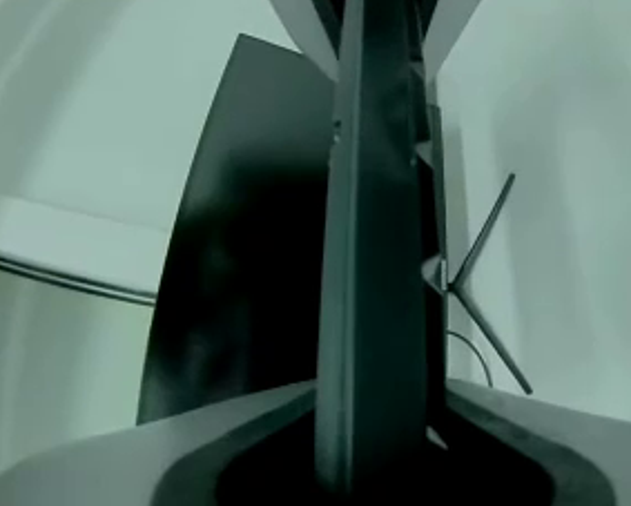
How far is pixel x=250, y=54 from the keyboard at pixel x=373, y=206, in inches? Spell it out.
Twenty inches.

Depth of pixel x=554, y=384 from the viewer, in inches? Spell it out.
Fifteen inches.

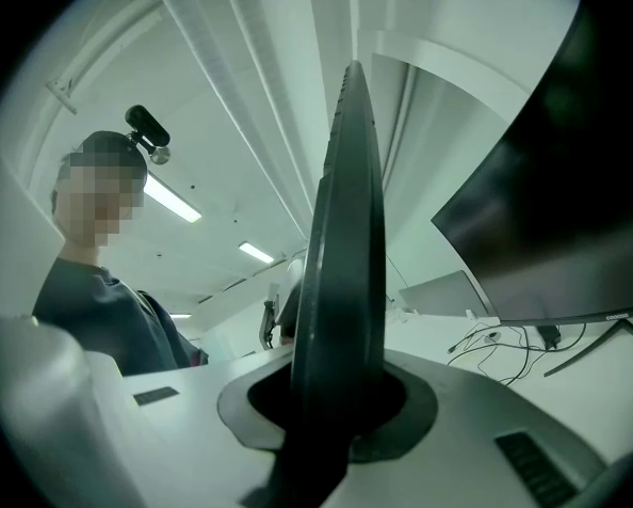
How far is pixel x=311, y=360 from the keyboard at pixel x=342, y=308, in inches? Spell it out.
One inch.

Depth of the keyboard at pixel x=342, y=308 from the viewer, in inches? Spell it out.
Two inches.

